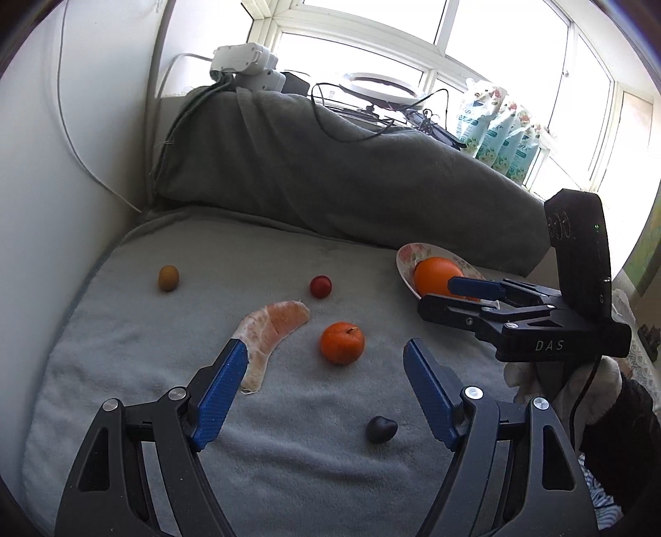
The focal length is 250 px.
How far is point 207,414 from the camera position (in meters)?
0.07

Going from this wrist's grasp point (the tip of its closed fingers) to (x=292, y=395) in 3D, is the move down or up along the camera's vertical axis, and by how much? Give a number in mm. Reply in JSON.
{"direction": "down", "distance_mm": 63}

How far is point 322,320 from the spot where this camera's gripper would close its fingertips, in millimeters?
134

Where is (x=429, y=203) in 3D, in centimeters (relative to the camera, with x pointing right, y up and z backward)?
(16.0, 11.0, -36.1)

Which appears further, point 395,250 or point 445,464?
point 395,250

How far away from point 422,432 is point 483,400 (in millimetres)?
153

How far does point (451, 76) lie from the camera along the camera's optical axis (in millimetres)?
768

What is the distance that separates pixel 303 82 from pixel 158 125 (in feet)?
0.76

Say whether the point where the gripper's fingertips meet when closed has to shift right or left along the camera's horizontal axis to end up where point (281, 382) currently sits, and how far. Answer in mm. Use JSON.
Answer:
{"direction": "left", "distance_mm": 37}

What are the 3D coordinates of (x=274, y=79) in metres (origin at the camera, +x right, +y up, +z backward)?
(-0.071, 0.272, -0.271)

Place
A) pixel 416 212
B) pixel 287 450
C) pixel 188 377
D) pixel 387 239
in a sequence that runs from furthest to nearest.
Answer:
pixel 387 239 → pixel 416 212 → pixel 188 377 → pixel 287 450

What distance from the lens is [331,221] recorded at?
386 mm

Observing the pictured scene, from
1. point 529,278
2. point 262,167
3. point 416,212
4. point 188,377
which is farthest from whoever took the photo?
point 529,278

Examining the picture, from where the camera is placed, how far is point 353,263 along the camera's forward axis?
357 mm

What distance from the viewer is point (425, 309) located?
15.7 centimetres

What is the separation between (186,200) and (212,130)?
0.11 m

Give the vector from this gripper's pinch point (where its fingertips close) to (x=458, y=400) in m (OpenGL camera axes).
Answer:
(0.043, -0.006, 0.064)

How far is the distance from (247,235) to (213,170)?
0.11 m

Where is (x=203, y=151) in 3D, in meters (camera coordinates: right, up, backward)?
(-0.171, 0.171, -0.294)

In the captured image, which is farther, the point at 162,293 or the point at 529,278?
the point at 529,278

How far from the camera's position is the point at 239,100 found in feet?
0.86

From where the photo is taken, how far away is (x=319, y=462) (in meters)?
0.14

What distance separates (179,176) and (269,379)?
296 mm

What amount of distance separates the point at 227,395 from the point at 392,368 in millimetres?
186

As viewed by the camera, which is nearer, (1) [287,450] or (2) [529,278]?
(1) [287,450]

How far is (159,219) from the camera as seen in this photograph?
0.990ft

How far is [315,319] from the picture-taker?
263mm
